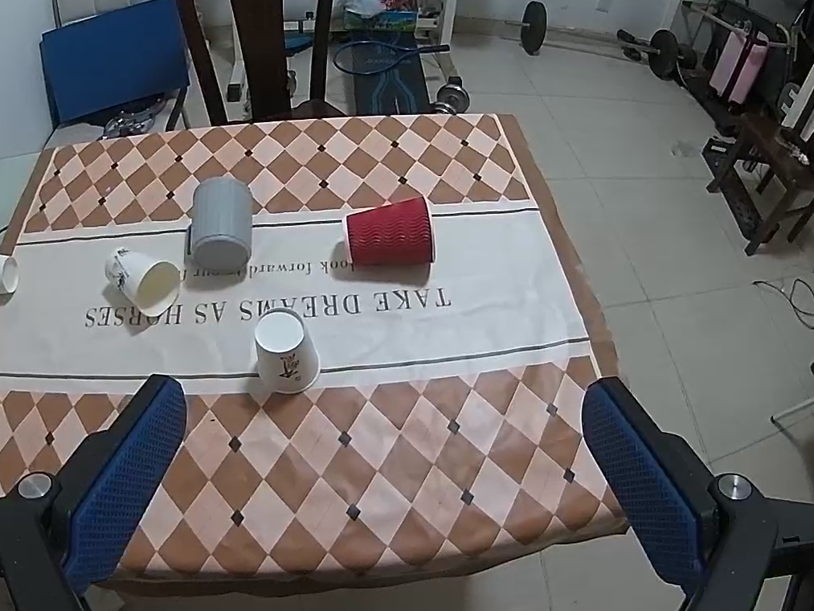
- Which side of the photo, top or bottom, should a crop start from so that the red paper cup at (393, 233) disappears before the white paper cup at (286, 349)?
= top
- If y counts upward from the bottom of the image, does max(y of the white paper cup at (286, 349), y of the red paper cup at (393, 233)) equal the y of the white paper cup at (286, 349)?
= no
